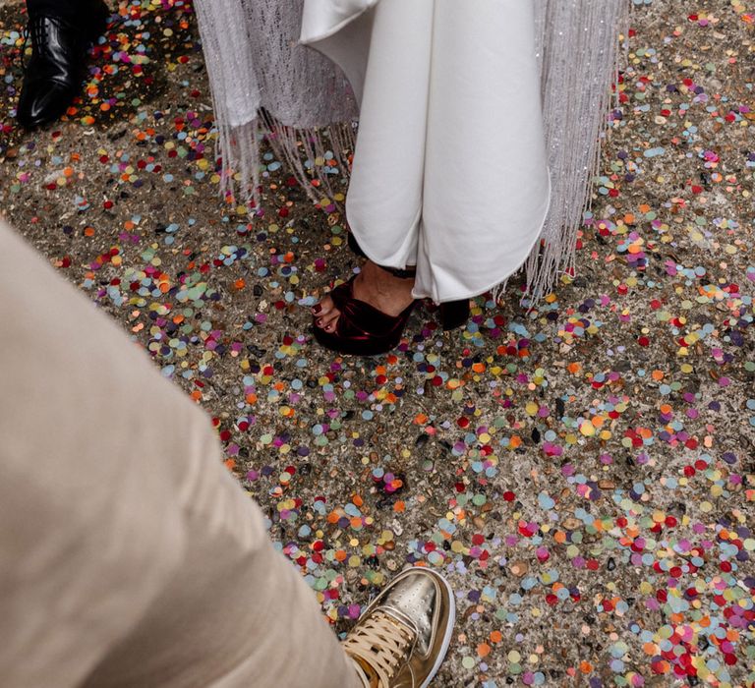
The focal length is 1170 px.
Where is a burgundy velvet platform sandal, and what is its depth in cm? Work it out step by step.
Position in the image: (376, 322)
Opposite edges: (313, 324), (468, 309)
Size in the image = sqrt((468 - 313)^2 + (324 - 309)^2) = 156 px
Actual size: about 20.9 cm
Depth = focal length * actual size / size in the image = 1170 * 20.9 / 156 = 156.8 cm
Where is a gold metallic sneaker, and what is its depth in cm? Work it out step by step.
Position in the image: (404, 631)
Opposite edges: (370, 687), (439, 574)
Size in the image = sqrt((439 - 370)^2 + (687 - 574)^2) = 132 px
Actual size: about 15.6 cm
Depth = focal length * actual size / size in the image = 1170 * 15.6 / 132 = 138.3 cm
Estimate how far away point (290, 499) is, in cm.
150.3
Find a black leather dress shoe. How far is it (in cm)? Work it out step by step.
Position in the image: (56, 64)
Opposite edges: (27, 128), (94, 3)
Size in the image = sqrt((94 - 27)^2 + (128 - 3)^2) = 142 px
Actual size: about 22.7 cm
Depth = focal length * actual size / size in the image = 1170 * 22.7 / 142 = 187.0 cm
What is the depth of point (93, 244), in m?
1.736
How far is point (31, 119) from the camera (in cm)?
185.4
